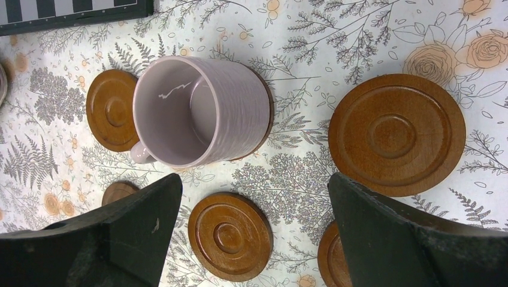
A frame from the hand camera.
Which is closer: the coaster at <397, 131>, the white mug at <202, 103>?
The coaster
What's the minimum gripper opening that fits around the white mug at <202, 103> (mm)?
83mm
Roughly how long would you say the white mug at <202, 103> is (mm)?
124mm
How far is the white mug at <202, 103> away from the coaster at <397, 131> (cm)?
20.2cm
